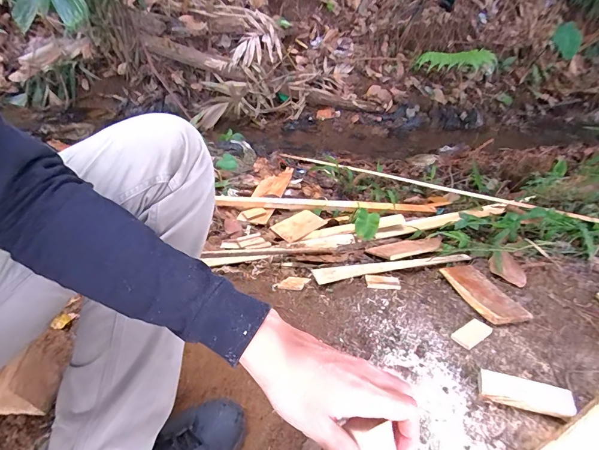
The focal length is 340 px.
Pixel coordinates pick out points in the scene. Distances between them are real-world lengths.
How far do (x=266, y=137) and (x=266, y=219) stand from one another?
110.7 centimetres

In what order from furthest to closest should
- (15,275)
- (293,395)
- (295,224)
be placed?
(295,224), (15,275), (293,395)

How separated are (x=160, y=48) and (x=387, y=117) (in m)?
1.591

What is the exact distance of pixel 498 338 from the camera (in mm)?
613

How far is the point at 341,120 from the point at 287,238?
5.071 feet

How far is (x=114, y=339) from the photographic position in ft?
1.196

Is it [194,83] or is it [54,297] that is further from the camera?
[194,83]

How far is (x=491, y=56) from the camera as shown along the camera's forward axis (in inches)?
93.21

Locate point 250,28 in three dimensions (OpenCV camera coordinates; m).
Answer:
(-0.343, -1.363, 2.377)

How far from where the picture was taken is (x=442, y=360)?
576 mm

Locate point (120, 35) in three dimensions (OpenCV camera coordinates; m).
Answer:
(-1.067, -1.124, 2.034)

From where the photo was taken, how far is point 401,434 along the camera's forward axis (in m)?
0.282

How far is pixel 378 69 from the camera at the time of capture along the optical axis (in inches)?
102.43

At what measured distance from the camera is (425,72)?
2.541 meters

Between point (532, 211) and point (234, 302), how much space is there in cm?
93.0

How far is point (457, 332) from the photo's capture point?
61.3cm

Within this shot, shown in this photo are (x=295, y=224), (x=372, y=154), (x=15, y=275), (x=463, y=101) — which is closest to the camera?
(x=15, y=275)

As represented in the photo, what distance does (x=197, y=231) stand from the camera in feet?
1.393

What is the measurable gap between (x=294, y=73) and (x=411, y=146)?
0.946 meters

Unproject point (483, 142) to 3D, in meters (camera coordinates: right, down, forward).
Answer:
(1.092, -0.488, 2.028)

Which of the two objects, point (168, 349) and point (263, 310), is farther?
point (168, 349)

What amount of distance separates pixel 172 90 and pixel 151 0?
65.0 centimetres

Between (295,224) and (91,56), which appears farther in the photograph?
(91,56)
